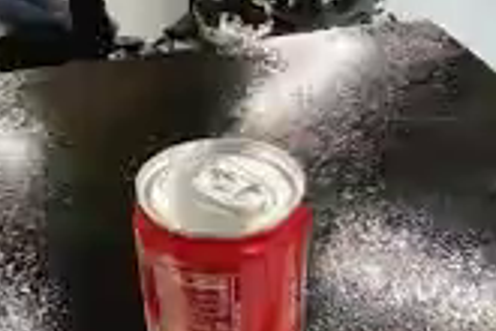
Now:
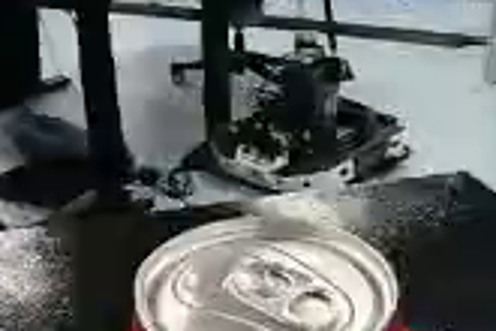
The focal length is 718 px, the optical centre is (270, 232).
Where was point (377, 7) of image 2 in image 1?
out of view
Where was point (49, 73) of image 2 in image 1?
out of view
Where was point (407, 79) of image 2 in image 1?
out of view
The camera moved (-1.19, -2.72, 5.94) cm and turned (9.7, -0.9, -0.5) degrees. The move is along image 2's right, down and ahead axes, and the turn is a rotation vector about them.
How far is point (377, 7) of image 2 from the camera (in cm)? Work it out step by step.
In image 1: out of view, so can't triangulate
Depth by eye ≈ 489.4 cm
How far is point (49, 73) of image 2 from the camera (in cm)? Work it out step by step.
In image 1: out of view, so can't triangulate
Depth by eye ≈ 367.8 cm
